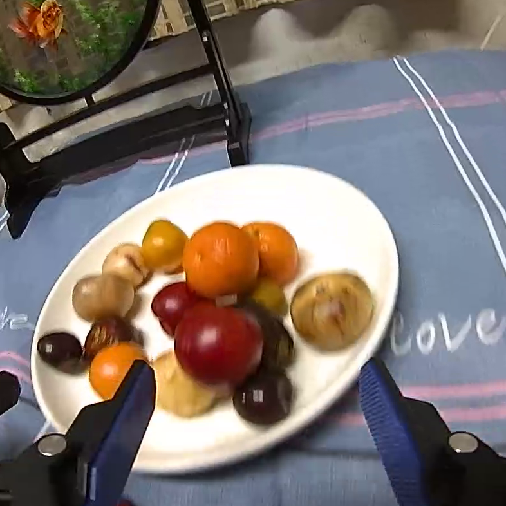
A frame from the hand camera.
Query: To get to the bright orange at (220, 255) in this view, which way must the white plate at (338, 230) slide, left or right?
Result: left
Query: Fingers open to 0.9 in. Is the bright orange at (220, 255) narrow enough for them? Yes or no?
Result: no
